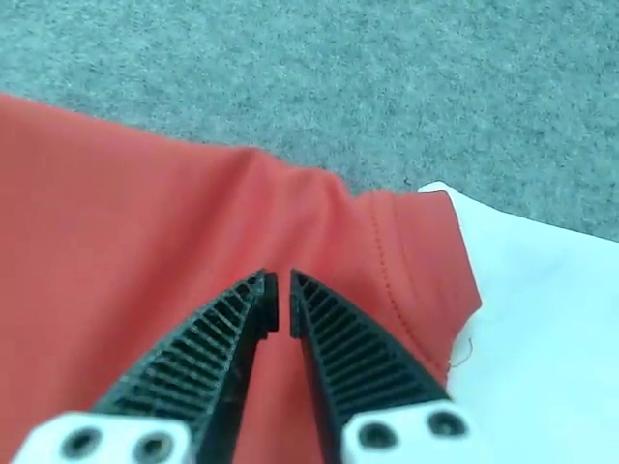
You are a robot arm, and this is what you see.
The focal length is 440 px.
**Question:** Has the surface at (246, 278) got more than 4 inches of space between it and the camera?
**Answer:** Yes

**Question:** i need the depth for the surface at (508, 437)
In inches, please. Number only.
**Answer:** 6.0

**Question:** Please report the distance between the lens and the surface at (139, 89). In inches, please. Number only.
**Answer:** 7.3

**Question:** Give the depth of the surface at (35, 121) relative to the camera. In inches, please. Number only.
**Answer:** 6.6

